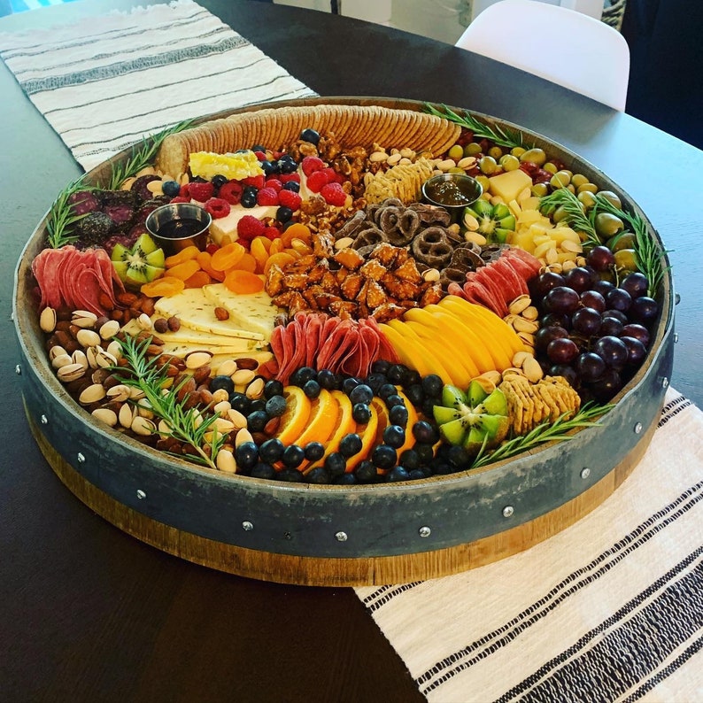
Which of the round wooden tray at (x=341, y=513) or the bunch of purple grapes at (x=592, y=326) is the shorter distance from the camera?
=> The round wooden tray is closest.
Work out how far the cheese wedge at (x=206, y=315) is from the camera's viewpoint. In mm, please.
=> 986 mm.
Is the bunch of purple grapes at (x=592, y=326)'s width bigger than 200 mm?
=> nope
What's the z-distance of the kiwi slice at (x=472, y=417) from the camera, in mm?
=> 824 mm from the camera.
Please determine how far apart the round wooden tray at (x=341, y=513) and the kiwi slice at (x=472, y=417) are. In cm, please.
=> About 13.7 cm apart.
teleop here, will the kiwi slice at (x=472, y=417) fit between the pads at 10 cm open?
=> yep
